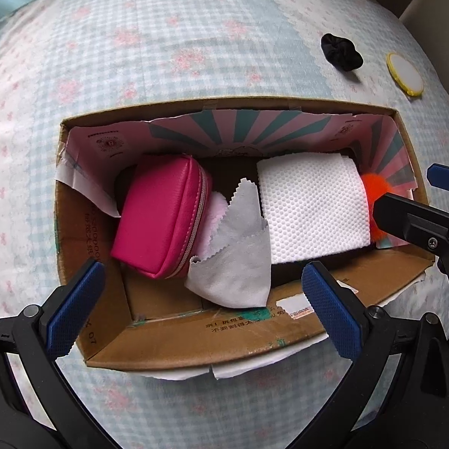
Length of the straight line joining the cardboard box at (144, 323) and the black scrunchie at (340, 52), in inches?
Close to 17.9 inches.
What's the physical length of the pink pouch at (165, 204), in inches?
My estimate is 3.9 inches.
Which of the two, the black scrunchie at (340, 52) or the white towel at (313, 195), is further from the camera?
The black scrunchie is further.
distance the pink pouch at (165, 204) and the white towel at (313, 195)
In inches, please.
Roughly 5.1 inches.
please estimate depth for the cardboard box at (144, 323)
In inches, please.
The camera is 7.5 inches from the cardboard box at (144, 323).
